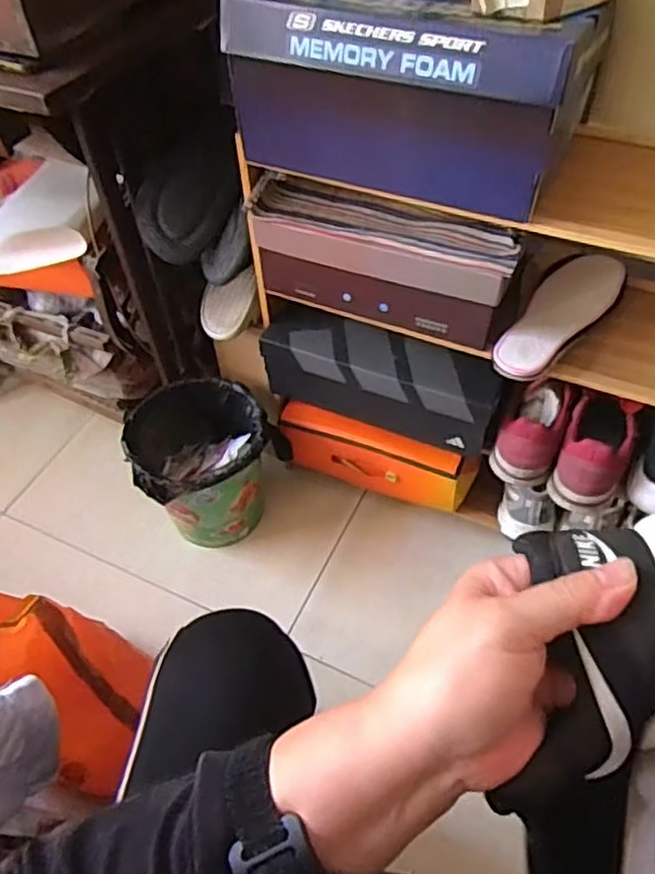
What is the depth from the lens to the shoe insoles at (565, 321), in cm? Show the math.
Opposite edges: (495, 370), (616, 258)
True size across the view ≈ 21.1 cm
Apparent size = √((616 - 495)² + (370 - 258)²) = 165 px
Focal length ≈ 660 px
Distance from the camera = focal length · true size / apparent size = 660 · 21.1 / 165 = 84.4 cm
